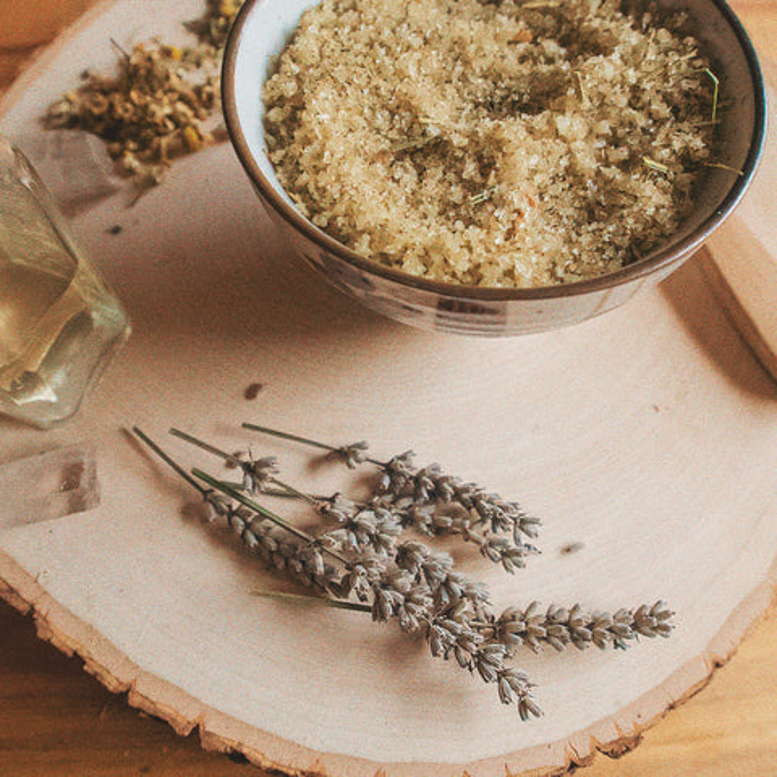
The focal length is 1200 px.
So how far away from us is the dried herb bundle located at (x=411, y=564) in this picture? Round it.

26 centimeters

I need to know which of the dried plant stem located at (x=263, y=512) and point (x=75, y=81) is farther from the camera.

point (x=75, y=81)

Please report the distance between the lens and the dried lavender sprig located at (x=426, y=484). Round it.

26 centimeters

I'd like the distance from the camera to point (x=457, y=400). Round it.

27 centimeters

camera to point (x=332, y=352) distance pls
Round it.

28 centimeters

Estimate depth: point (x=552, y=246). Round it.

24 centimeters

